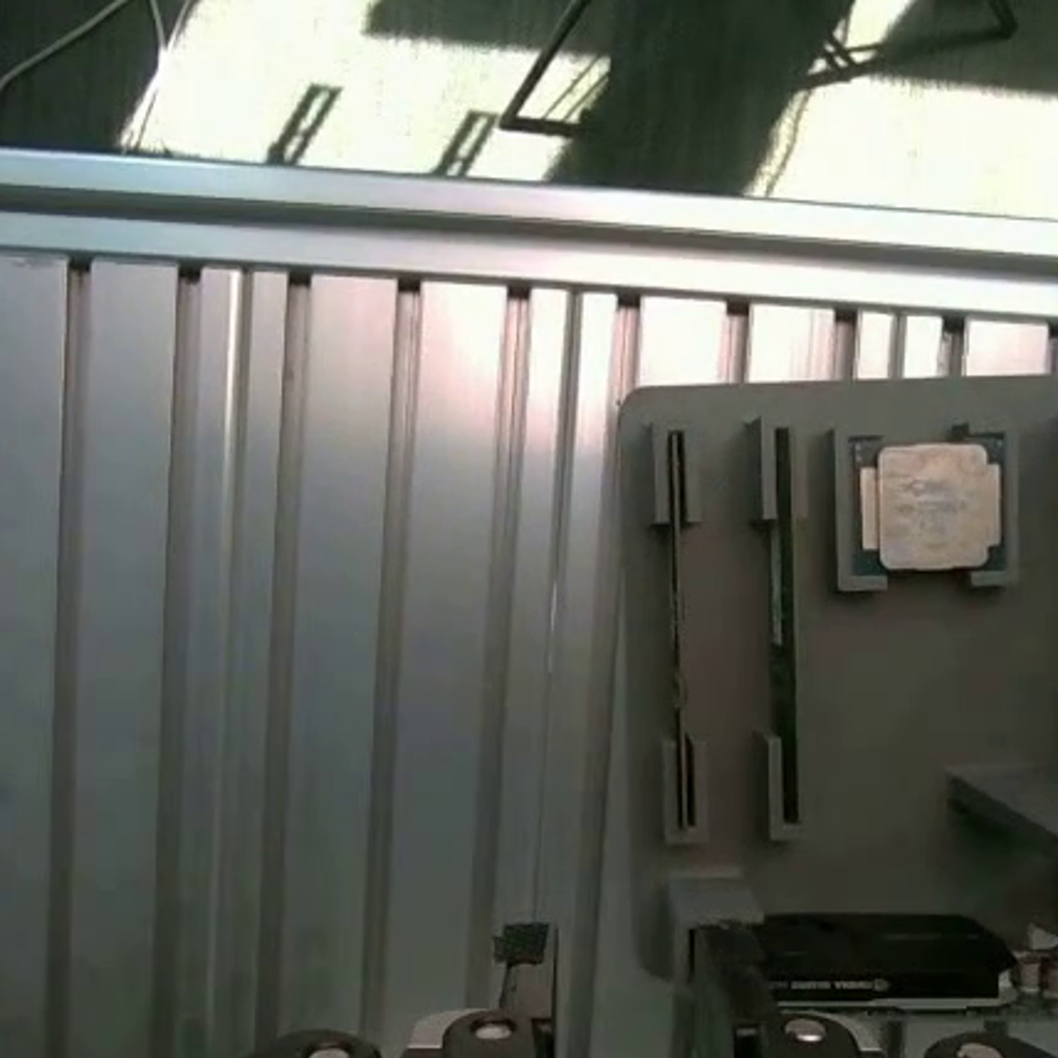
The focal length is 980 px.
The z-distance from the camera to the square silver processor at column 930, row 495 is 34 cm.
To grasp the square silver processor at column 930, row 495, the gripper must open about 5 cm.
